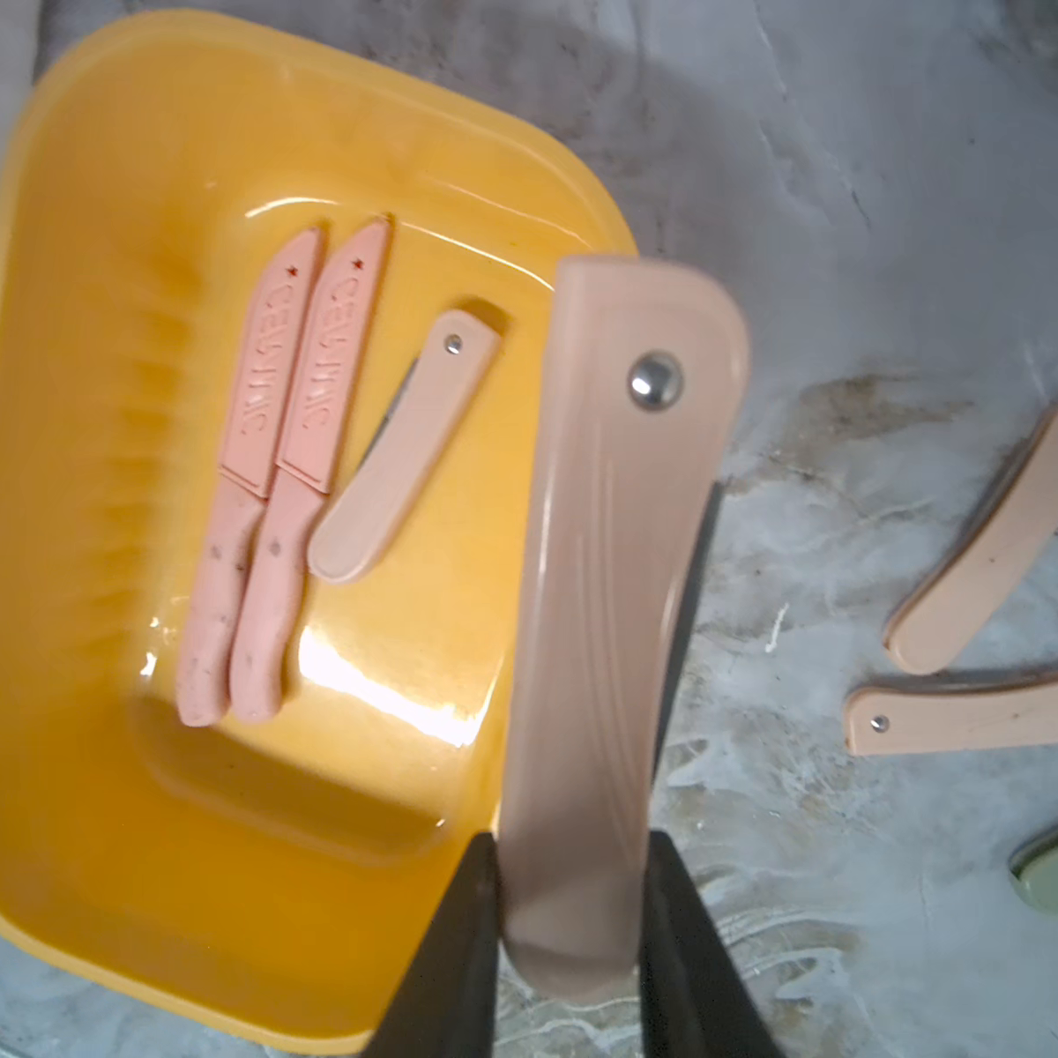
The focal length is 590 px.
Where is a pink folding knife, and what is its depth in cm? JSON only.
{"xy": [617, 595], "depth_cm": 6.8}
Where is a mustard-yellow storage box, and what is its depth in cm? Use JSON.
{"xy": [102, 641], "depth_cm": 20.2}
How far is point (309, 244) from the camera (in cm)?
19.4
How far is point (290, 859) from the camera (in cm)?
21.0
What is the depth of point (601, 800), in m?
0.08
